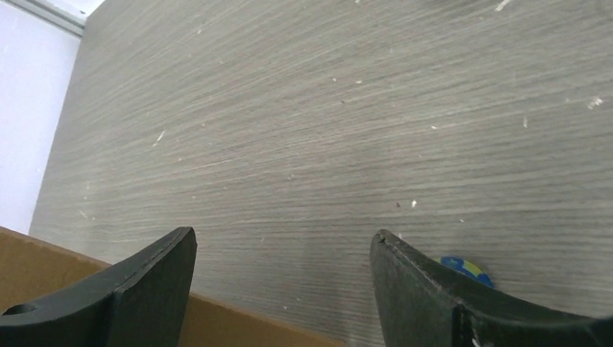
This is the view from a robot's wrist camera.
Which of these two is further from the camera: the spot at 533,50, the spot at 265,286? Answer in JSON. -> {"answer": "spot at 265,286"}
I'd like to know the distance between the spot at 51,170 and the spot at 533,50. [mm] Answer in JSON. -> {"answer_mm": 743}
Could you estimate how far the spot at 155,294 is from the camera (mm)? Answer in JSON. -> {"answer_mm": 104}
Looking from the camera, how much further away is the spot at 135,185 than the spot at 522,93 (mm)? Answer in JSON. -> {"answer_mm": 246}
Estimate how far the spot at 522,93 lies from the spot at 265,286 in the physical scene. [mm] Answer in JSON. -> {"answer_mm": 184}
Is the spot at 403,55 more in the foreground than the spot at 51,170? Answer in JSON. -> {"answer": true}
